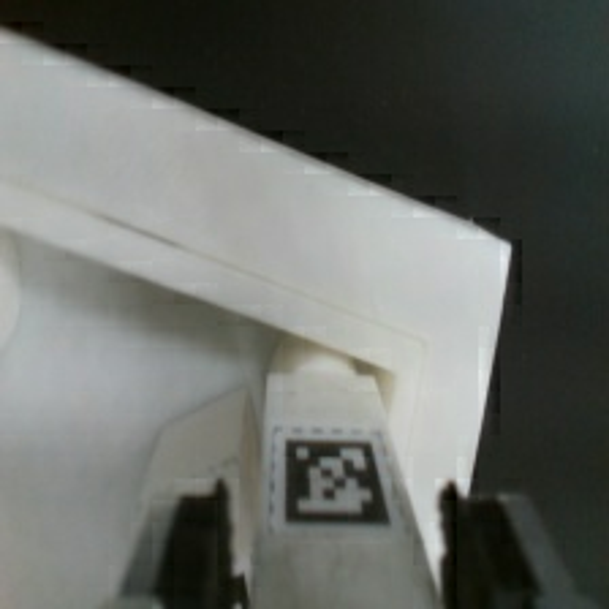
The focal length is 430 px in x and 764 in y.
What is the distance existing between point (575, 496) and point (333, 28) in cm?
13.4

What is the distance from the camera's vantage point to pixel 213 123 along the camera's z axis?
0.111 m

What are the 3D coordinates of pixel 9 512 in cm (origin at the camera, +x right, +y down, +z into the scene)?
(-10.4, 4.2, 15.0)

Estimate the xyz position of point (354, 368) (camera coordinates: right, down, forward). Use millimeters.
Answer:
(14, 11, 126)

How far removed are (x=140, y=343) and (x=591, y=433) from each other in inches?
6.49

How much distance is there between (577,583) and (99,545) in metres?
0.182

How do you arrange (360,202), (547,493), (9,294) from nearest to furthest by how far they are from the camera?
(360,202), (9,294), (547,493)

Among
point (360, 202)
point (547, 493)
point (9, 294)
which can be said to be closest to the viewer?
point (360, 202)

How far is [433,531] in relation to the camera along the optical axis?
0.424 ft

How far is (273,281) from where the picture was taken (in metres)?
0.117

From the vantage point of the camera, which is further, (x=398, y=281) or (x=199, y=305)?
(x=199, y=305)

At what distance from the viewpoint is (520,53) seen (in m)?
0.143

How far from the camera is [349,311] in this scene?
0.120m

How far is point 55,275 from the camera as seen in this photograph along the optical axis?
0.140 m

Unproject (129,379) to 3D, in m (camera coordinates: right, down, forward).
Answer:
(-0.060, 0.015, 0.145)

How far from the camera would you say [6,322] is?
139 millimetres

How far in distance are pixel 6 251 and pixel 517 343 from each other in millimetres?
172

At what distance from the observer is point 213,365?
0.146 m

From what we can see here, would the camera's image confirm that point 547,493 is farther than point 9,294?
Yes

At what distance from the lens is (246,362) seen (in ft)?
0.481

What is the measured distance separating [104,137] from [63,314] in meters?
0.049

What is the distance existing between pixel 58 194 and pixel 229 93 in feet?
0.173
